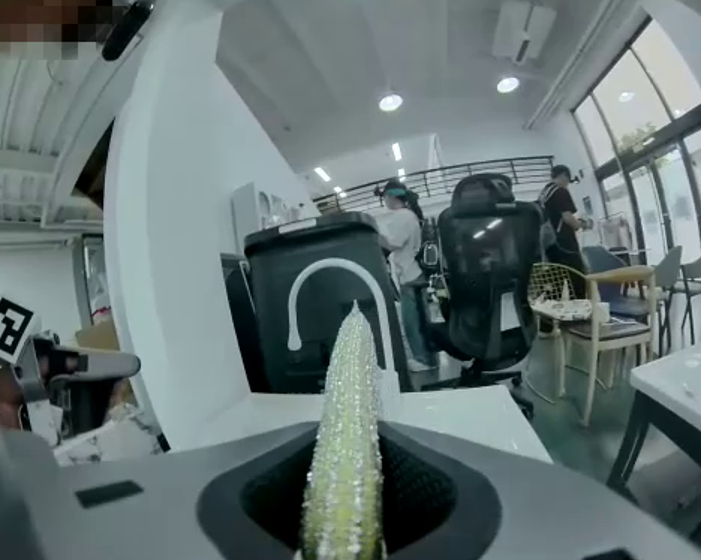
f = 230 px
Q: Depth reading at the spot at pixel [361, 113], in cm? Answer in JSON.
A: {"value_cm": 478.8}
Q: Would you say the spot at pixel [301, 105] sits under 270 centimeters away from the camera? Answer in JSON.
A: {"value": false}
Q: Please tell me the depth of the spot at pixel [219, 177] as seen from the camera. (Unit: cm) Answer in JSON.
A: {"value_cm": 196.8}
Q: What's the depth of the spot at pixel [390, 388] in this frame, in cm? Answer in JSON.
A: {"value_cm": 40.5}
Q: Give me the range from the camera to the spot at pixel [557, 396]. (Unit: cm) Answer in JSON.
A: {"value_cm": 92.3}
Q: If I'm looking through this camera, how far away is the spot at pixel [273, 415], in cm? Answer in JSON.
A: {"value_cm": 51.1}
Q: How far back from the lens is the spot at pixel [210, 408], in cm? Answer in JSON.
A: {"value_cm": 50.3}
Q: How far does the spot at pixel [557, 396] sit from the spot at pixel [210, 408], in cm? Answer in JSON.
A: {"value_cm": 170.6}
